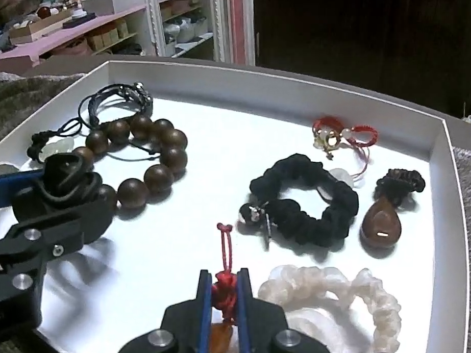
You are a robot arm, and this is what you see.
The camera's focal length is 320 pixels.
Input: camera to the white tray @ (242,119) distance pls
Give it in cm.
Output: That's 26.2cm.
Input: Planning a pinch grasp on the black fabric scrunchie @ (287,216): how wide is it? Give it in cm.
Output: I'd estimate 6.6cm.
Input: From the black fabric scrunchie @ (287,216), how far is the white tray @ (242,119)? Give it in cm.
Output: About 12.1cm, straight-line.
